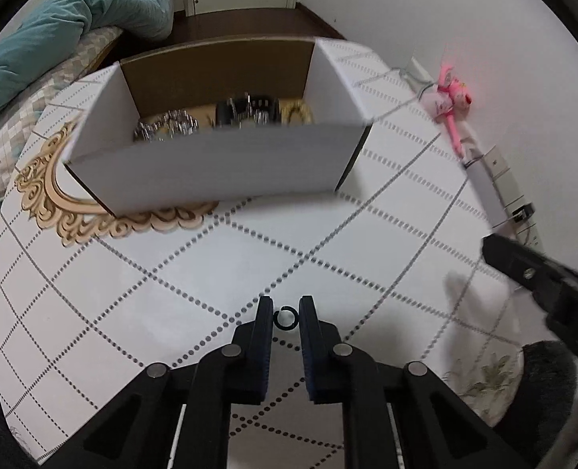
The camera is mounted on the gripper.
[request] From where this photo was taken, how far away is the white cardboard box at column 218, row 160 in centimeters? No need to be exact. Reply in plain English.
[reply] I'd estimate 13 cm.
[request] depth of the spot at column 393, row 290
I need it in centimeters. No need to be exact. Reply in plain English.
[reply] The depth is 16 cm.
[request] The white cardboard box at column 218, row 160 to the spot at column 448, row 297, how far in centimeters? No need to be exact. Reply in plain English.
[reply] Straight line: 19 cm.
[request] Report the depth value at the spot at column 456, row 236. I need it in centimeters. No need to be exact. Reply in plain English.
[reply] Roughly 18 cm from the viewpoint.
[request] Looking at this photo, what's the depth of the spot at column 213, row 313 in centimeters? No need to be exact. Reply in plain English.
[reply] 14 cm, roughly.
